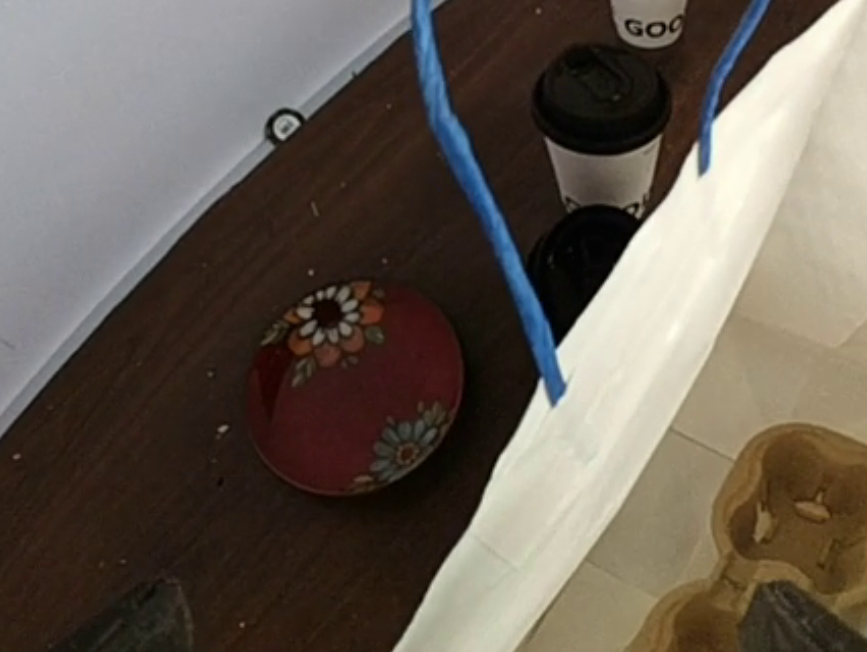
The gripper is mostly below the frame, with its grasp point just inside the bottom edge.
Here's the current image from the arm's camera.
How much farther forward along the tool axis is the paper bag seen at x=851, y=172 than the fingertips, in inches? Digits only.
6.8
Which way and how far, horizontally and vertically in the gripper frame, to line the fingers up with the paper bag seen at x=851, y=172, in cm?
15.1 right, 2.5 up
